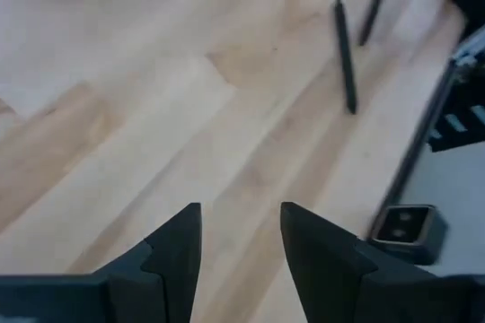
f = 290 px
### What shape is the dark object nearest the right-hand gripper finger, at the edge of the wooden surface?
It is boxy, with a roughly square face.

### Forward distance along the tool axis, fingertips to the pens near (345, 55)? Measure in centimetres. Reply in plain English.
About 25.0cm.

### sideways + vertical offset from gripper axis to the pens near (345, 55)
Measure in centimetres. Reply in plain English.
The offset is 13.4cm to the right and 6.0cm up.

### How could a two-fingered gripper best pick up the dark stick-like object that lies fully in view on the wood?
It should close its fingers across the narrow width of the stick, near the middle, and lift gently.

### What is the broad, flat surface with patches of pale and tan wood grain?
It looks like a wooden tabletop or work surface.

